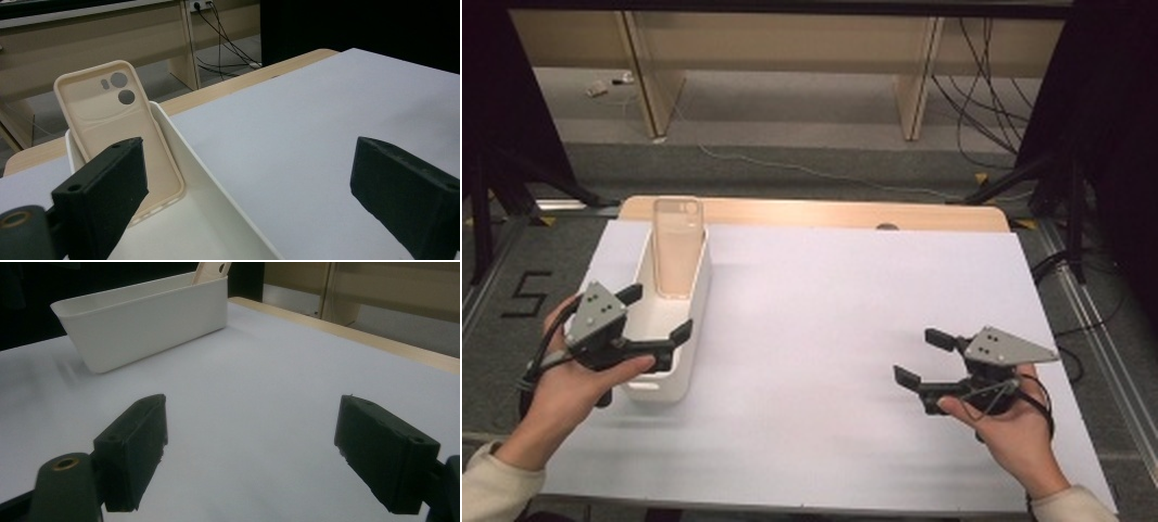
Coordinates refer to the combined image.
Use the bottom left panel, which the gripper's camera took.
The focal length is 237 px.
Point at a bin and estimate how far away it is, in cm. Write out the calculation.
Position in the image: (146, 319)
Edges: (71, 339), (227, 296)
Size in pixels = sqrt((227 - 71)^2 + (339 - 296)^2) = 162 px
Actual size: about 25.6 cm
Distance = focal length * actual size / size in pixels = 237 * 25.6 / 162 = 37.5 cm
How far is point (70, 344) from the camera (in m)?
0.441
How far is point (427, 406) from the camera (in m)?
0.263
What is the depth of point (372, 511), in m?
0.179
